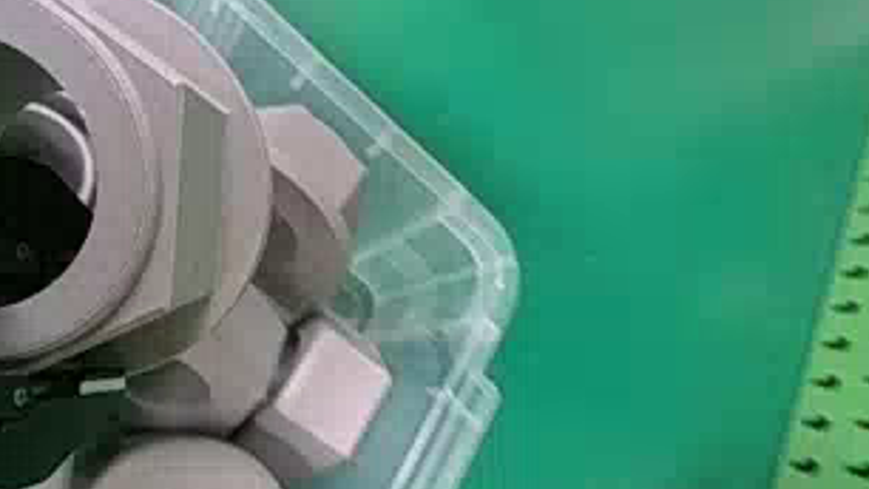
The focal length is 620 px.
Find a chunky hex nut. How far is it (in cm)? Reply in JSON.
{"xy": [305, 433], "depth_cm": 31.1}
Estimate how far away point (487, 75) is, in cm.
52.1
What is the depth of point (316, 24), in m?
0.455
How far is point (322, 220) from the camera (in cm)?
27.0
